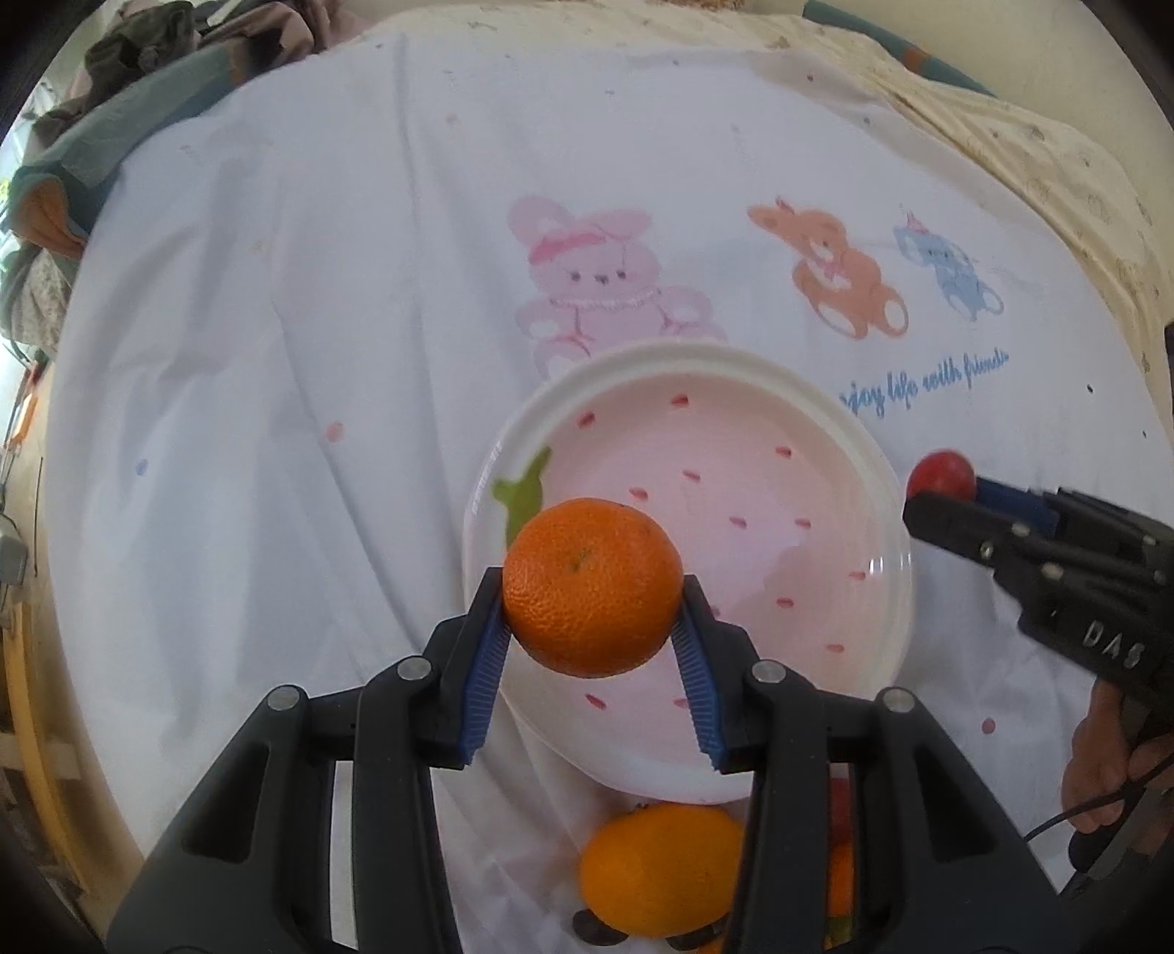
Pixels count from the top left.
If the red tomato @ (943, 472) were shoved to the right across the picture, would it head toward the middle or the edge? the edge
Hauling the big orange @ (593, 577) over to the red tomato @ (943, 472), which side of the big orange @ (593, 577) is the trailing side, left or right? left
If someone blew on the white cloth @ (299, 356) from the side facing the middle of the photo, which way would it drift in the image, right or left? left
